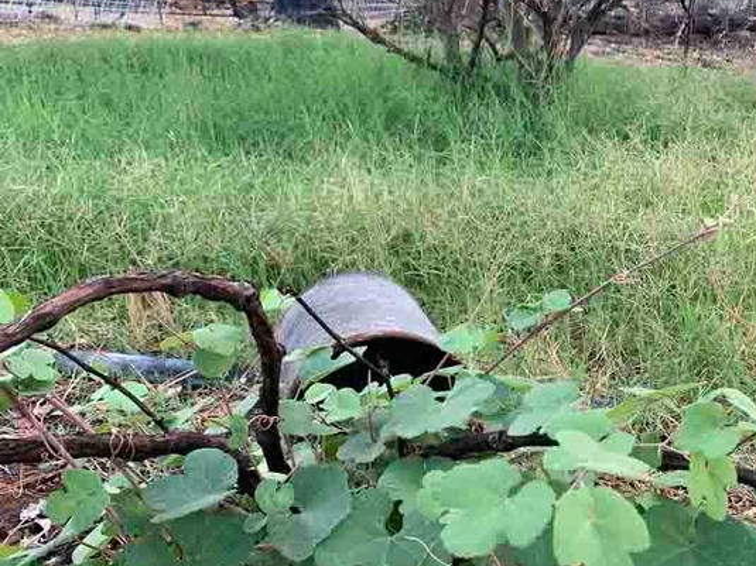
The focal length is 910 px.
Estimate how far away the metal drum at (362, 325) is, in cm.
156.8
